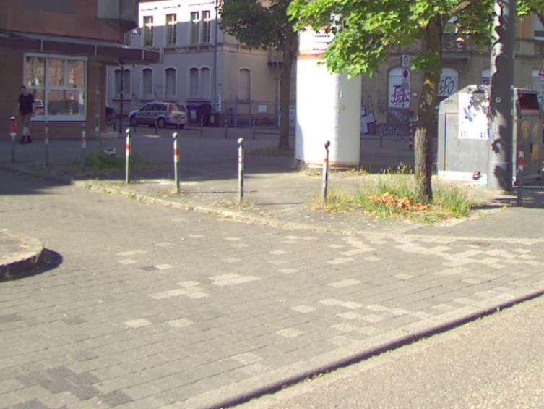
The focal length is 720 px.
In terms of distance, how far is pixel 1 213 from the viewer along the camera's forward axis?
31.2 ft

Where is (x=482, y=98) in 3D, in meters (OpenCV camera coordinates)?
(3.98, -1.94, 13.60)

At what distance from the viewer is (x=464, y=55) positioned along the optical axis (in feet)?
114

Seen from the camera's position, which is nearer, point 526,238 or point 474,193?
point 526,238

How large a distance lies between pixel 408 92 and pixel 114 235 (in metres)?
29.8

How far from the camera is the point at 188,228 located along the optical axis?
8845 mm

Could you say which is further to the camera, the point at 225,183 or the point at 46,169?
the point at 46,169

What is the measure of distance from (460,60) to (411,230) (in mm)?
28055

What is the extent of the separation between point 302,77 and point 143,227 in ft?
22.5

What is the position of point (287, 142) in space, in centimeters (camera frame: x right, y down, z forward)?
(39, -163, 1962)

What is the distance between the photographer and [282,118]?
1951cm

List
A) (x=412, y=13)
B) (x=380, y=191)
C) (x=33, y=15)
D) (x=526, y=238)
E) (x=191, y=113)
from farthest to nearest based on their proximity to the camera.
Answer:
(x=191, y=113), (x=33, y=15), (x=380, y=191), (x=412, y=13), (x=526, y=238)

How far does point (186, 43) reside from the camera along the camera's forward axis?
45149 mm

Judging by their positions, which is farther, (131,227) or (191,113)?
(191,113)

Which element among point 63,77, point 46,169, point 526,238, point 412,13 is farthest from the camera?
point 63,77

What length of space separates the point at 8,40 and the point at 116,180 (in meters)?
11.0

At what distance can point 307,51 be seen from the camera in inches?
568

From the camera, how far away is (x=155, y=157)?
1673cm

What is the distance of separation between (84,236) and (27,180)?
5480 mm

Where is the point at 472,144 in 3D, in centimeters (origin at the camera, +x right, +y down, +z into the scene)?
(384, -113, 1389)

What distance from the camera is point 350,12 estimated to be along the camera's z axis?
1022 cm

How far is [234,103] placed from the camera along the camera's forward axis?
44.6 meters

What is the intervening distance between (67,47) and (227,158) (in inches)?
356
